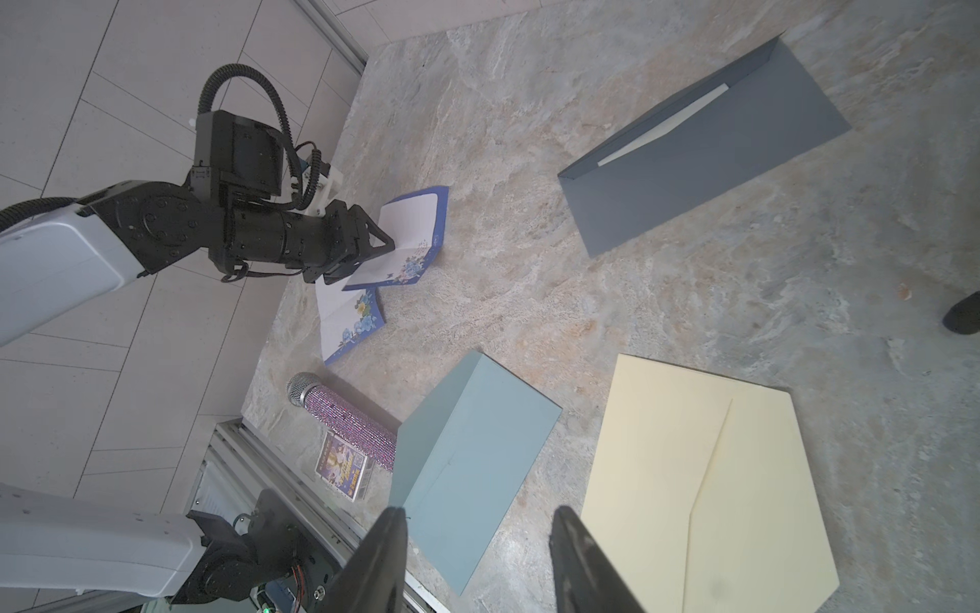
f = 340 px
Question: Please indicate whether the robot's gripper is to the left or right of the paper at 702,520 in the image.
a. left b. right
Answer: a. left

Question: Looking at the photo, should the gripper move up or down to decrease its distance from the dark grey envelope?
a. down b. up
Answer: b. up

Question: are my fingertips left of the dark grey envelope?
a. Yes b. No
Answer: a. Yes

Question: Would a 40 cm forward shift leave the gripper's fingertips short of the dark grey envelope?
a. No b. Yes
Answer: a. No

Question: Which direction in the image, down or up, should the dark grey envelope be moved toward the paper at 702,520?
a. down b. up
Answer: a. down

